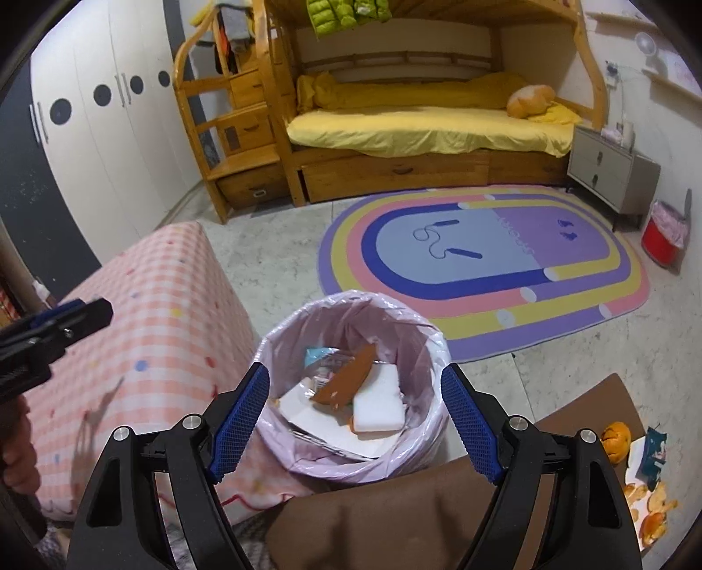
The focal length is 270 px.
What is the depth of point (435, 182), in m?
1.201
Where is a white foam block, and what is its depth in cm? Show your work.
Location: (379, 403)
Opposite edges: (353, 397), (402, 397)
Apparent span = 402 - 353 = 49 px
Physical span ≈ 7.2 cm
Depth = focal length × physical span / apparent span = 270 × 7.2 / 49 = 39.7 cm
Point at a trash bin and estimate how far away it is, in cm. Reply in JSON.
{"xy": [281, 346], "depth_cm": 39.5}
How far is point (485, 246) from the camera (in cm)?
87.9
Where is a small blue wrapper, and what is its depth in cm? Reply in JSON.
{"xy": [316, 354], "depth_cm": 44.4}
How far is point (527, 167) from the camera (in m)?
1.112
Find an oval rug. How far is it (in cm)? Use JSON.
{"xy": [482, 262], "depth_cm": 82.4}
